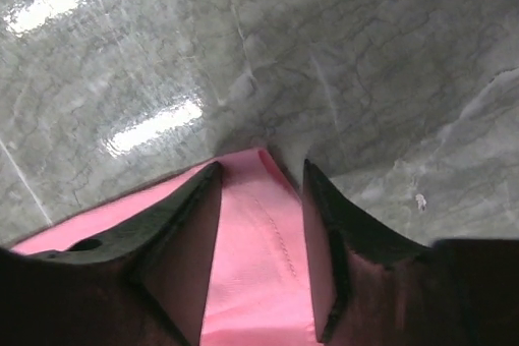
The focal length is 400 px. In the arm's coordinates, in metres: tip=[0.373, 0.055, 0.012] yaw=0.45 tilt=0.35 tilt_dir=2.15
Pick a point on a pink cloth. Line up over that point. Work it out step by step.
Pink cloth: pixel (258, 321)
Going straight down, the gripper lands at: (260, 172)
Offset right in the picture ≈ -0.002 m
Offset up in the picture ≈ -0.091 m
Picture right, in the arm's axes = (cos(yaw), sin(yaw)) = (cos(0.45), sin(0.45)) = (0.900, 0.435)
Picture up, in the arm's axes = (-sin(yaw), cos(yaw)) = (-0.435, 0.900)
Move = offset right × picture right + offset up × picture up = -0.002 × (0.900, 0.435) + (-0.091) × (-0.435, 0.900) = (0.038, -0.083) m
Target = tip + move = (0.373, 0.055) + (0.038, -0.083) = (0.411, -0.028) m
Length of the move = √(0.038² + (-0.083)²) = 0.091 m
Lined up before the move (within 0.02 m)? 0.091 ≥ 0.02, so no
